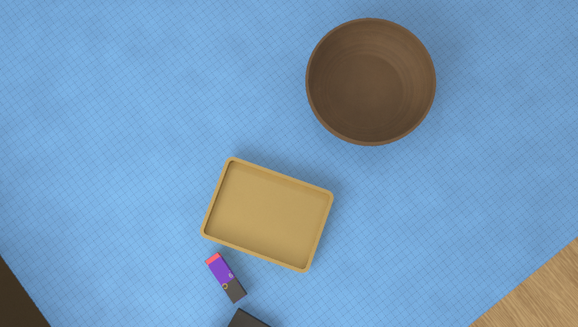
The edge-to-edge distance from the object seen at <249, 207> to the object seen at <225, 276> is 0.6 inches.
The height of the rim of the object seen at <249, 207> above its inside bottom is 0.8 inches.
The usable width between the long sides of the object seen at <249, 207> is 5.5 inches.
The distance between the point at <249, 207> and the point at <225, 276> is 5.1 inches.
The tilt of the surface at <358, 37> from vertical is 41 degrees.
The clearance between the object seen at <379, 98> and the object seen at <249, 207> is 3.6 inches.
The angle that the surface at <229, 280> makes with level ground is 0 degrees.
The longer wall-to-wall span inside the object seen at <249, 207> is 7.5 inches.
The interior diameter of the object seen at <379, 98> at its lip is 8.6 inches.
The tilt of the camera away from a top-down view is 8 degrees.
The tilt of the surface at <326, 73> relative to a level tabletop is 35 degrees.
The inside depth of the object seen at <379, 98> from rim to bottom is 2.7 inches.
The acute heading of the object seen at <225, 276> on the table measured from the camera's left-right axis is 55 degrees.
